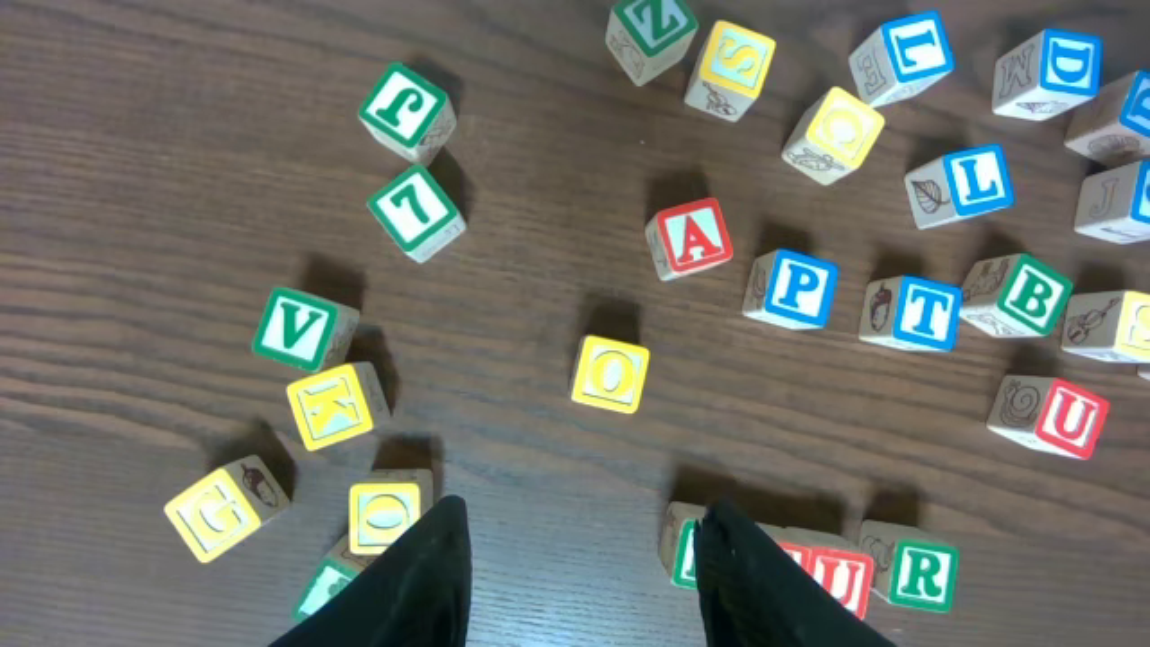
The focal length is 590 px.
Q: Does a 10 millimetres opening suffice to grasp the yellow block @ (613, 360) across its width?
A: no
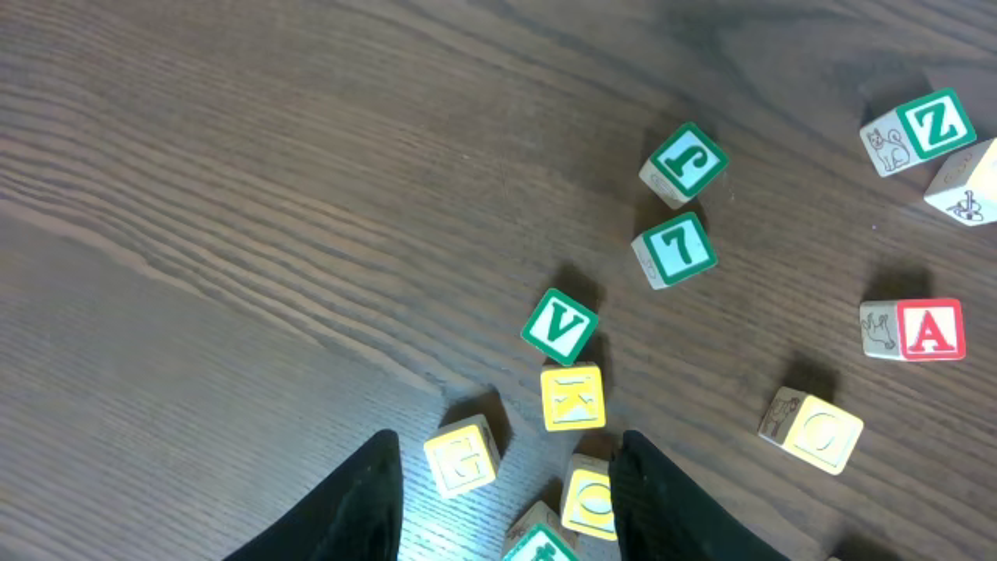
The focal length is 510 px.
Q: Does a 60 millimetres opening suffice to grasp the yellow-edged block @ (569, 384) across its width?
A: yes
